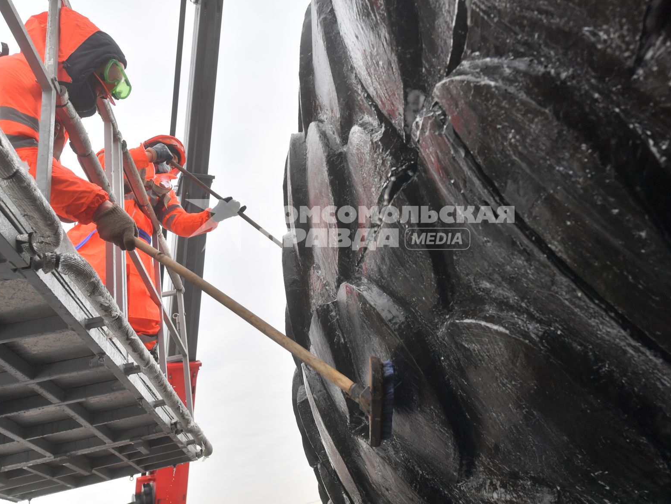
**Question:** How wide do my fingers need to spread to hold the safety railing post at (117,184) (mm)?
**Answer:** roughly 33 mm

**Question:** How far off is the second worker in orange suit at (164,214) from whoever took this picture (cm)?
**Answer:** 380.3 cm, roughly.

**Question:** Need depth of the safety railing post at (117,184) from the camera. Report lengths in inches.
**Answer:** Its depth is about 107.0 in.

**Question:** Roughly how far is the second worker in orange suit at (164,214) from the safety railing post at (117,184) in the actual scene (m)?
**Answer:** Straight line: 1.096 m.

